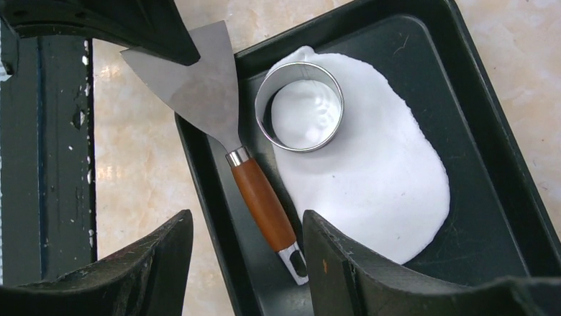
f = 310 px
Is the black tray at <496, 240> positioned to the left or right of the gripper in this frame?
right
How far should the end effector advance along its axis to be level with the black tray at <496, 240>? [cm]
3.4 centimeters
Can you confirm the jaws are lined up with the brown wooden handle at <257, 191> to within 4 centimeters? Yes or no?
no
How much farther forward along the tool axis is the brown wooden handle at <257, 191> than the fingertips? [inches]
3.0 inches
